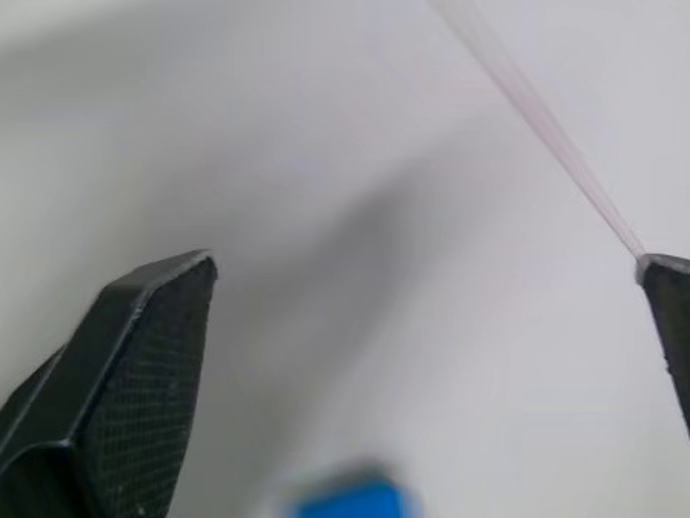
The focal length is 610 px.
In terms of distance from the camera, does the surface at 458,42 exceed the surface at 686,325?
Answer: yes
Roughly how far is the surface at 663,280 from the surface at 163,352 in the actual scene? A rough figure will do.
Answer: From the surface at 663,280 to the surface at 163,352 it is 8 centimetres.
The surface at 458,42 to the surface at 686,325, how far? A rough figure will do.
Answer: A straight line from the surface at 458,42 to the surface at 686,325 would be 17 centimetres long.
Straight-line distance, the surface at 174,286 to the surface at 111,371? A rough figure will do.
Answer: The 3D distance between the surface at 174,286 and the surface at 111,371 comes to 2 centimetres.
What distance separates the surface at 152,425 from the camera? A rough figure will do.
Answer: The range from the camera to the surface at 152,425 is 7 centimetres.
